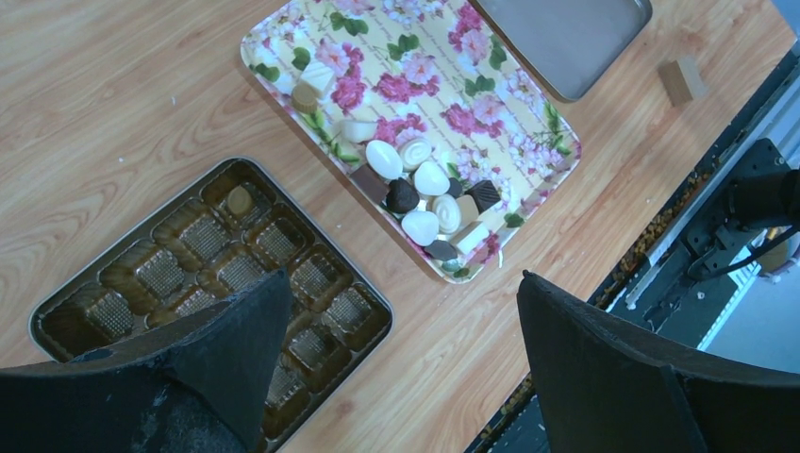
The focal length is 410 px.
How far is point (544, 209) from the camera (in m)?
0.432
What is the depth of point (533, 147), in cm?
43.3
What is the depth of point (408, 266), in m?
0.388
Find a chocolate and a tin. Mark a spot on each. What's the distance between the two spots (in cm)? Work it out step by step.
Chocolate: pixel (402, 196), depth ≈ 37.1 cm
Tin: pixel (170, 274), depth ≈ 32.5 cm
Difference across the image ≈ 19.6 cm
Depth difference = 37.1 − 32.5 = 4.6 cm
Straight-line distance = √(difference across the image² + depth difference²) = √(19.6² + 4.6²) = 20.1 cm
